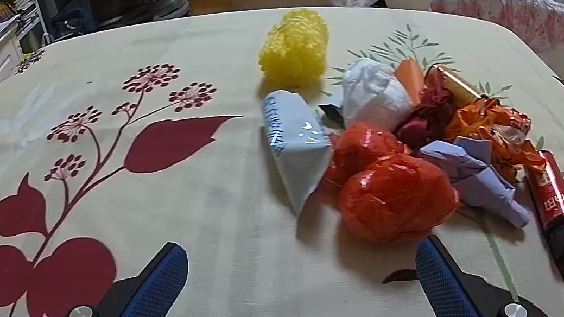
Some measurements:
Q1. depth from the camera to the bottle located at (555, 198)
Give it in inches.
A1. Approx. 5.8 in

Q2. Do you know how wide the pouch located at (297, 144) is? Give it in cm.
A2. Approx. 3.2 cm

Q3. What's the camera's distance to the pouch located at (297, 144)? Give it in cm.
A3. Approx. 17.8 cm

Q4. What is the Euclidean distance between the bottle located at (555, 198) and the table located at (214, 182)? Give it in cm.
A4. Approx. 20.2 cm

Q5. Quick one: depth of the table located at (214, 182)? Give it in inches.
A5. Approx. 7.6 in

